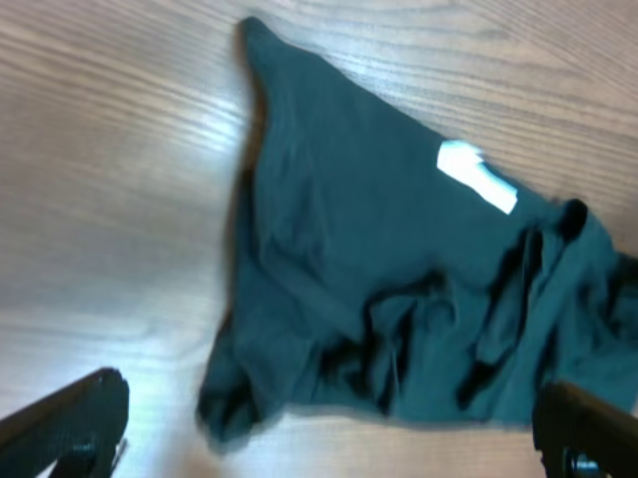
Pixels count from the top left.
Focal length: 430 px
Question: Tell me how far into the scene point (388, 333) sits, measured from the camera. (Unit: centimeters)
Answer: Depth: 33.7 cm.

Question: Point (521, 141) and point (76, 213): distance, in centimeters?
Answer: Roughly 33.8 cm in a straight line.

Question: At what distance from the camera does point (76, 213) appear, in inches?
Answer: Close to 10.9 in.

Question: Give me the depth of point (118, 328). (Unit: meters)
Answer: Its depth is about 0.299 m.

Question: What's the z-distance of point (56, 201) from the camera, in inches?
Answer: That's 10.7 in.

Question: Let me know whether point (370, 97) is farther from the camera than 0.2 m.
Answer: yes

